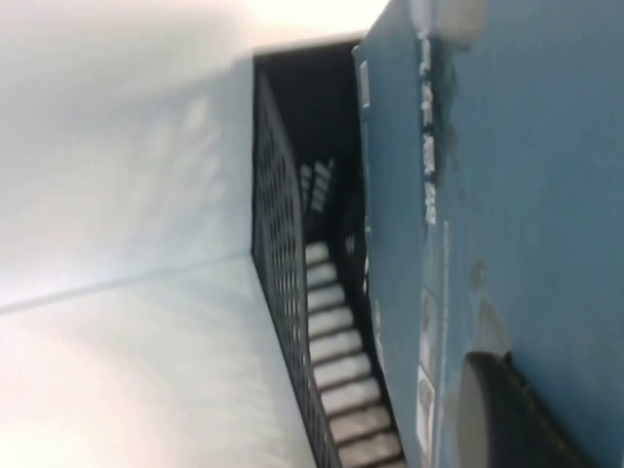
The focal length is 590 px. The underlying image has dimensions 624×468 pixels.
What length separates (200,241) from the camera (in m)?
0.568

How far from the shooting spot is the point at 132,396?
1.709 feet

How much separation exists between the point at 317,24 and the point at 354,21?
2.9 centimetres

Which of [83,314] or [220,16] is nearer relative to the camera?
[220,16]

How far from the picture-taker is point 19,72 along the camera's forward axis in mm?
341

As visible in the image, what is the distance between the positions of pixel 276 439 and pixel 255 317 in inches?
4.56

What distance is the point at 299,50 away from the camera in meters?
0.410

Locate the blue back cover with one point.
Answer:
(526, 195)

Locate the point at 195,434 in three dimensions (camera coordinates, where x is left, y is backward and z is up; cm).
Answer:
(9.8, -51.2, -16.7)

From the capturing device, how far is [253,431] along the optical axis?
1.705ft

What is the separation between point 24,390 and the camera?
1.678 feet

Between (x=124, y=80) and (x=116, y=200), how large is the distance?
0.399 feet

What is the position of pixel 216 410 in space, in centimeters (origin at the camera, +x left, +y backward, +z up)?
(8.1, -52.4, -15.0)

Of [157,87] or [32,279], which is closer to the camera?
[157,87]

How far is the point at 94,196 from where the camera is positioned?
1.499ft

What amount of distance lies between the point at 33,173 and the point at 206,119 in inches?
4.94

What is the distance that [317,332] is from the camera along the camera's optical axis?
22.39 inches

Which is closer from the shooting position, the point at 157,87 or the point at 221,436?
the point at 157,87
